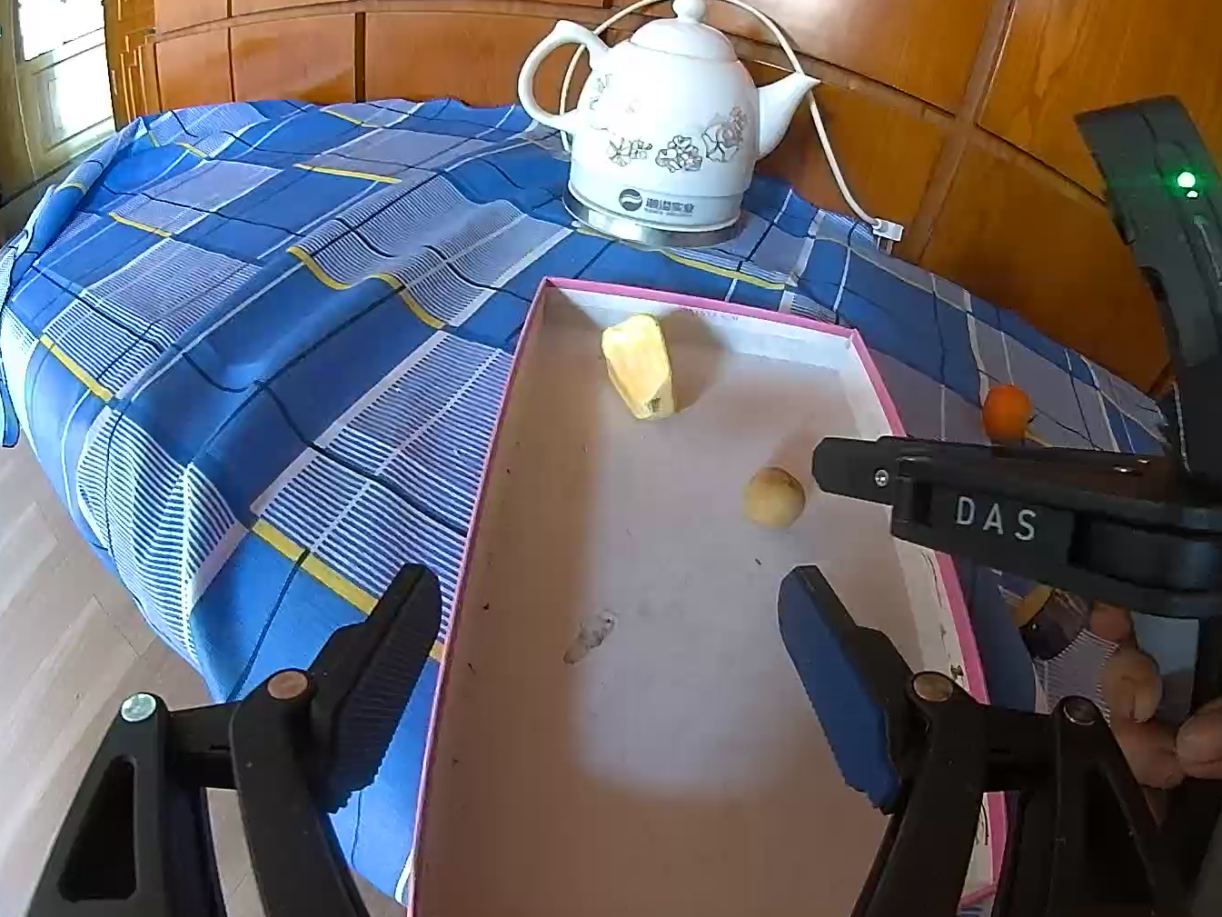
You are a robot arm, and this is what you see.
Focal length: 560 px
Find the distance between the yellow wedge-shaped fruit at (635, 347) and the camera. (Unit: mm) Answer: 260 millimeters
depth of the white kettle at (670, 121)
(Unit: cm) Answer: 35.0 centimeters
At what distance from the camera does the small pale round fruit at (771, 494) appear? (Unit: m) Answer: 0.223 meters
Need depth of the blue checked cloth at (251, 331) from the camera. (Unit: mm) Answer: 275 millimeters
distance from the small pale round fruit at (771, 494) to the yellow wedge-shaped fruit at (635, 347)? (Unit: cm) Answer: 9.3 centimeters
